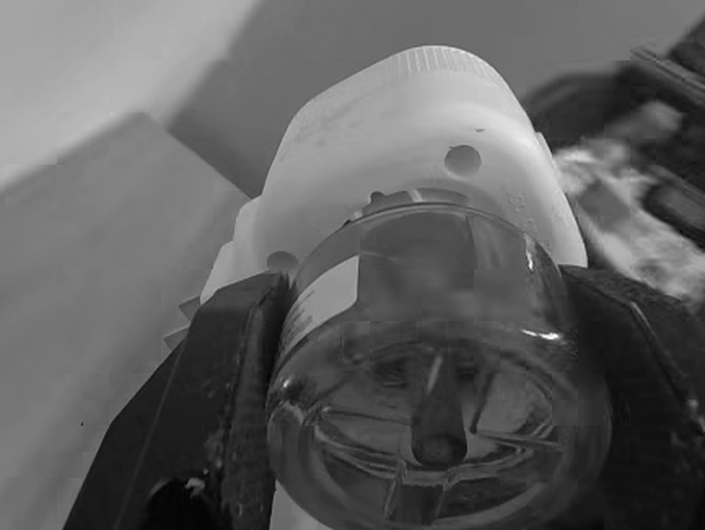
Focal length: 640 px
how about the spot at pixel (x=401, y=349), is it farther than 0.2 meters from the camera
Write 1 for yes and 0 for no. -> 0
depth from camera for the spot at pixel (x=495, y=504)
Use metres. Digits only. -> 0.087
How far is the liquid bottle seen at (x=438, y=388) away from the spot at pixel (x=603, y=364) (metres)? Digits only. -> 0.022
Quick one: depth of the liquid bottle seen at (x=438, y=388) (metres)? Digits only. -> 0.078
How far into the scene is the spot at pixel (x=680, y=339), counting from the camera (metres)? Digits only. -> 0.071
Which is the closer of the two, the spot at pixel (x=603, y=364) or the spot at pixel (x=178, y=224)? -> spot at pixel (x=603, y=364)
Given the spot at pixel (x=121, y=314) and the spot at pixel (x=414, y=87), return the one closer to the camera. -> spot at pixel (x=414, y=87)
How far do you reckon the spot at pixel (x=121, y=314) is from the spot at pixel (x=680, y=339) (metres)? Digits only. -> 0.346
